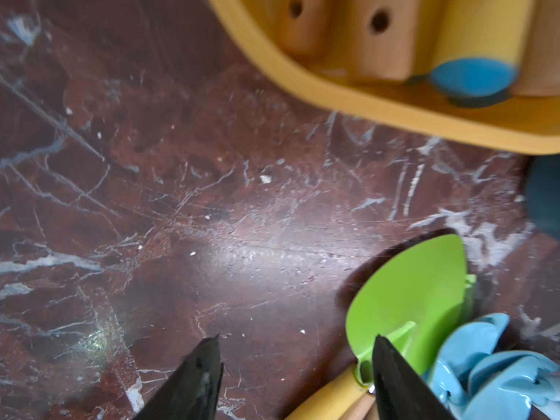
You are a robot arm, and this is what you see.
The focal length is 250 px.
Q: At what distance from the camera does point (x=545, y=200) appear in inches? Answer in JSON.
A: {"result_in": 5.4}
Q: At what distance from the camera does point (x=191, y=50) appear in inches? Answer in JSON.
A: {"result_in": 4.8}
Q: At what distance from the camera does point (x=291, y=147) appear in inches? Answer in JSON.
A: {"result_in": 5.5}
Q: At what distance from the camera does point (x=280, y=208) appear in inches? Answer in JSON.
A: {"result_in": 6.0}
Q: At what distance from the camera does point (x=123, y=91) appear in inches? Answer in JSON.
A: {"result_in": 5.0}
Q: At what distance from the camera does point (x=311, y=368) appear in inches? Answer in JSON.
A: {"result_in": 7.9}
